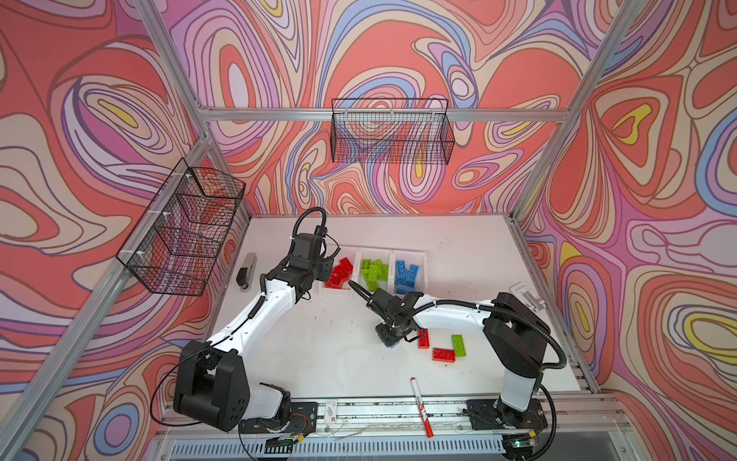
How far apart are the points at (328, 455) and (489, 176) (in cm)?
108.8
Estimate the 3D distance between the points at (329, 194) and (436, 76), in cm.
59.3
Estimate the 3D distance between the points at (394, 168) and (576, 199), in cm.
62.9
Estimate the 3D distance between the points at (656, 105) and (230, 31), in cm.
109.3
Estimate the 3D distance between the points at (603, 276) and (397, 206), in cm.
76.3
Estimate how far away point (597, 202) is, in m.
0.826
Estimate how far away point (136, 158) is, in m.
0.698
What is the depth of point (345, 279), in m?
0.999
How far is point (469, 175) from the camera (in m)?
1.138
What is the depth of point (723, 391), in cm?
53.4
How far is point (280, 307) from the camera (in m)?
0.546
